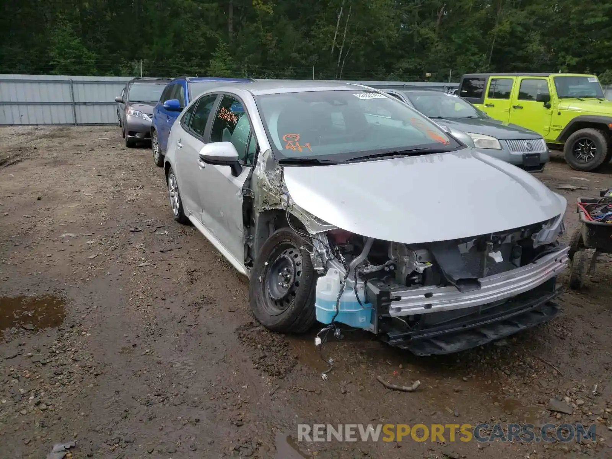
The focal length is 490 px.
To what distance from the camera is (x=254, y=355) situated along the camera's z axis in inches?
134

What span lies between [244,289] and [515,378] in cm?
236

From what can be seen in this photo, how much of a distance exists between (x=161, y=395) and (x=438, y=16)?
35766mm

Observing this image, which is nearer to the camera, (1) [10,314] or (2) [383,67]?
(1) [10,314]

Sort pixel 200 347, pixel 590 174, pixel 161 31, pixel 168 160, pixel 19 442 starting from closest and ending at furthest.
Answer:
pixel 19 442
pixel 200 347
pixel 168 160
pixel 590 174
pixel 161 31

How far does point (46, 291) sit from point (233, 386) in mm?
2377

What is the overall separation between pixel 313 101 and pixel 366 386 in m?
2.41

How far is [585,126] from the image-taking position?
10133 millimetres

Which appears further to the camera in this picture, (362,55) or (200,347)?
(362,55)

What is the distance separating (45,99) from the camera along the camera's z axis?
58.3 feet

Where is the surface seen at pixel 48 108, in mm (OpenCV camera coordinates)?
(-9330, -4392, 17891)

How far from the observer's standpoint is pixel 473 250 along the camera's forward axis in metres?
3.03

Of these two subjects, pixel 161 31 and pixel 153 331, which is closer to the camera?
pixel 153 331

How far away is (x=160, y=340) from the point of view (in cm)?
366

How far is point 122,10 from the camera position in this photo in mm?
25969

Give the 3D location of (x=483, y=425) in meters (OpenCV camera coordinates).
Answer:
(0.98, 1.08, 2.73)

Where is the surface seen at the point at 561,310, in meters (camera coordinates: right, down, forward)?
(1.79, 0.56, 3.46)

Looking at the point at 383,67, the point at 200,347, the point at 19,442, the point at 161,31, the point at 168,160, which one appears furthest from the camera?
the point at 383,67

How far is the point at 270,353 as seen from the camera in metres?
3.41

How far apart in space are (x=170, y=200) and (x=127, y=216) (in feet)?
2.49

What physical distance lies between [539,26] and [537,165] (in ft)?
100

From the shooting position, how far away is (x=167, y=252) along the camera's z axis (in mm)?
5449

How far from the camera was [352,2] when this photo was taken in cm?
2998
